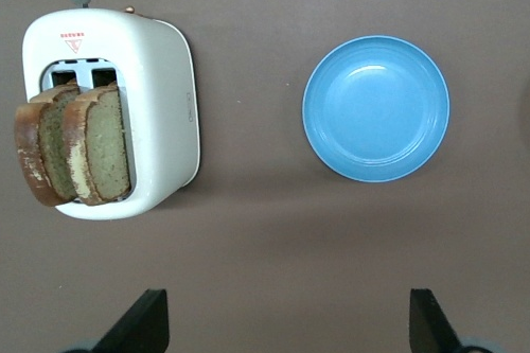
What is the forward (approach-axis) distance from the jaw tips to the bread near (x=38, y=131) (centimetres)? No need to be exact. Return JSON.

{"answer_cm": 20}

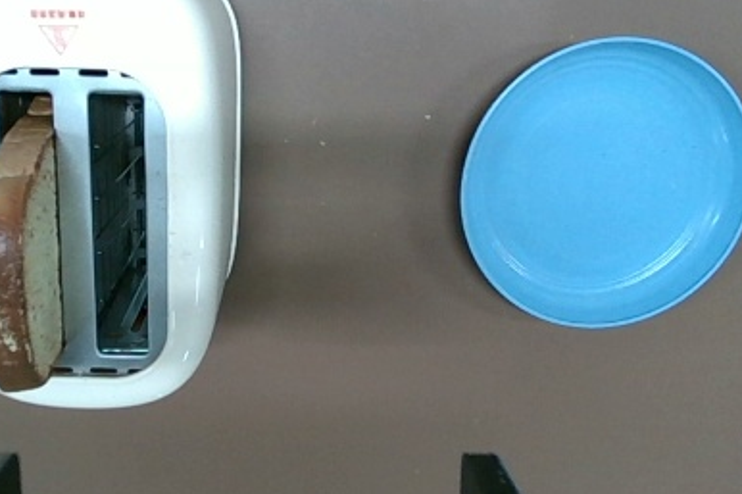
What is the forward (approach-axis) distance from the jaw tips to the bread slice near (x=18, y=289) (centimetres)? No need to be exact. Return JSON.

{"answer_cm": 12}

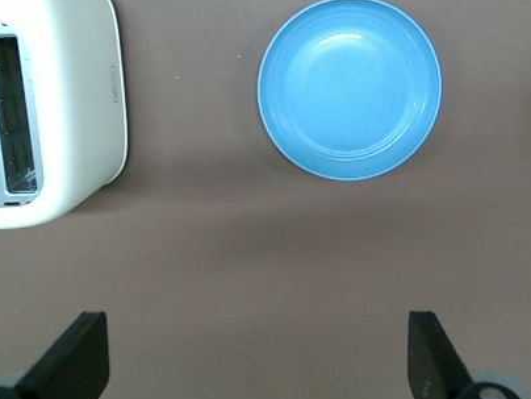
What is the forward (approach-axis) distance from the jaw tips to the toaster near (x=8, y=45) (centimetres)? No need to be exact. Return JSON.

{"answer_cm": 27}

